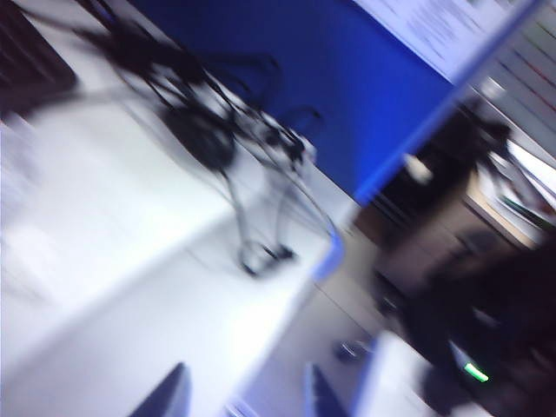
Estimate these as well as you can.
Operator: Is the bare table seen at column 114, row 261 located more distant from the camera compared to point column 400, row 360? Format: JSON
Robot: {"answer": false}
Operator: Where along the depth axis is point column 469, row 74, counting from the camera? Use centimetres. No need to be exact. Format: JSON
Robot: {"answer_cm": 55}
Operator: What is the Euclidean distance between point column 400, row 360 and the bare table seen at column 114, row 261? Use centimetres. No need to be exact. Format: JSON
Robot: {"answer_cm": 38}
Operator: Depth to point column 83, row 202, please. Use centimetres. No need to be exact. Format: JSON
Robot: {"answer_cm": 36}
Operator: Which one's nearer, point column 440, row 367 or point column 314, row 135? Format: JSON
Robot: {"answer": "point column 440, row 367"}
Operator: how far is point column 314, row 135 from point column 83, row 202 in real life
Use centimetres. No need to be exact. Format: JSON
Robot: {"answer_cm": 43}
